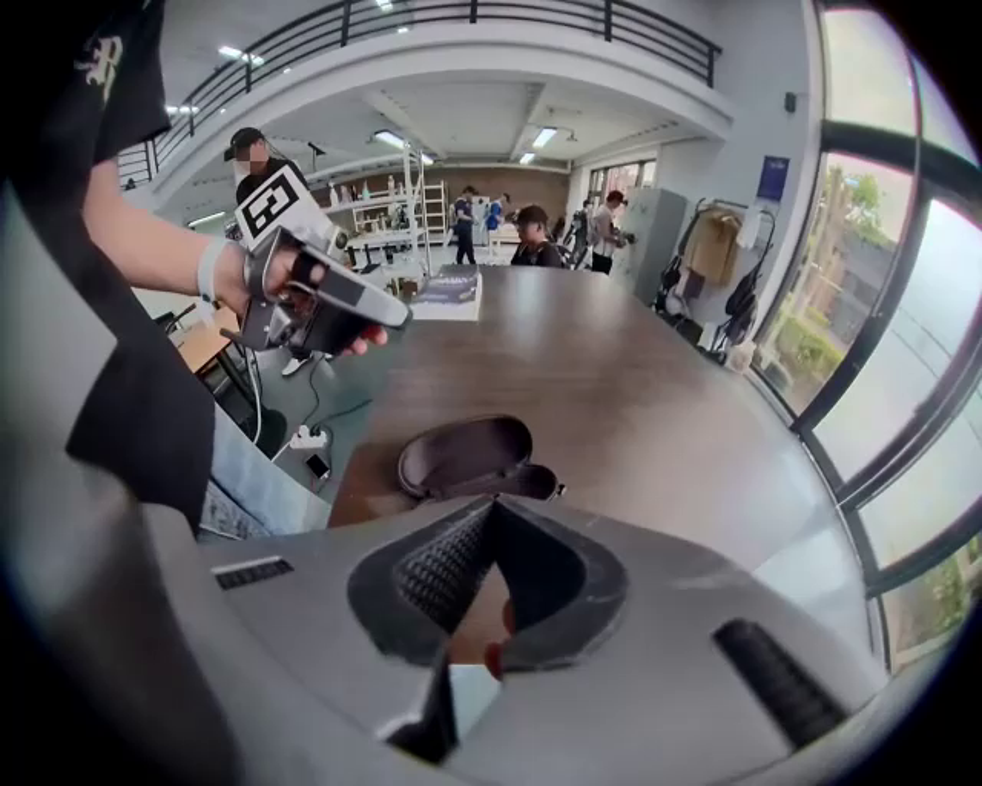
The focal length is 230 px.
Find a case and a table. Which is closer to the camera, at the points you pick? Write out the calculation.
Case: pixel (468, 458), depth ≈ 29.3 cm
Table: pixel (537, 353), depth ≈ 49.0 cm
Depths: 29.3 < 49.0
Answer: case
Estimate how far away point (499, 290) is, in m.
0.76
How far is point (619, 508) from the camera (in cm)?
25.4
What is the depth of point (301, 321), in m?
0.18
